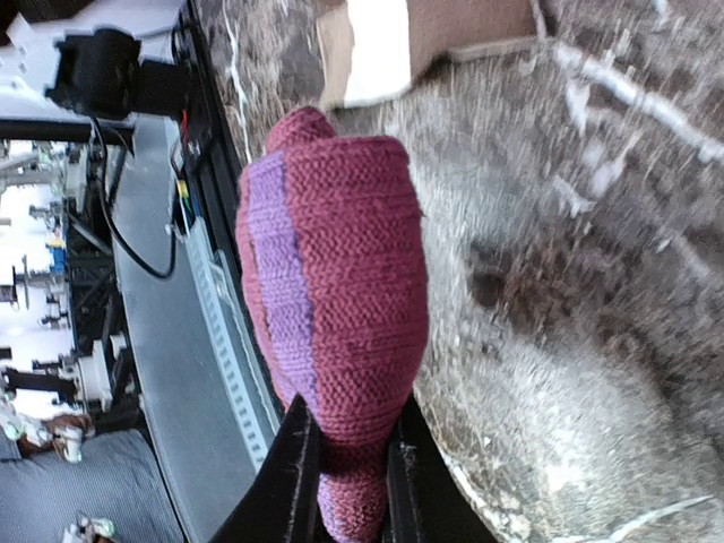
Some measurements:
farther target (the spot at (x=524, y=388), the spot at (x=19, y=215)): The spot at (x=19, y=215).
closer: the spot at (x=146, y=319) or the spot at (x=332, y=408): The spot at (x=332, y=408).
front-most of the spot at (x=306, y=115), the spot at (x=637, y=109): The spot at (x=306, y=115).
the spot at (x=355, y=147) observed depth: 0.067 m.
distance between the spot at (x=637, y=109) and the spot at (x=306, y=115): 0.115 m.
distance the spot at (x=332, y=408) to the spot at (x=355, y=147): 0.047 m.
the spot at (x=146, y=319) / the spot at (x=524, y=388) distance: 0.538 m.
